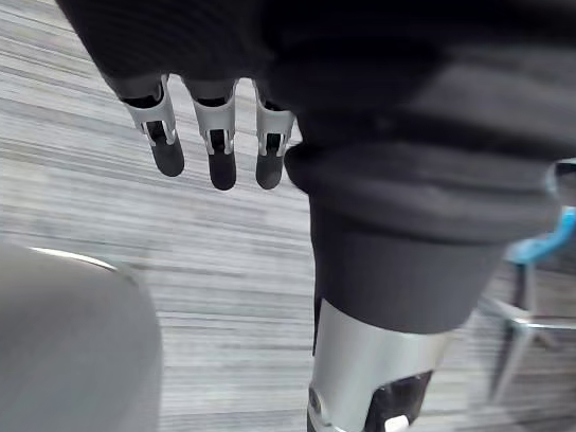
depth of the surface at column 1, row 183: 45.7 cm
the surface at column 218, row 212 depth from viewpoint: 59.3 cm
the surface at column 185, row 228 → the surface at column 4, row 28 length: 40.7 cm
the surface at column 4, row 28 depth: 49.4 cm
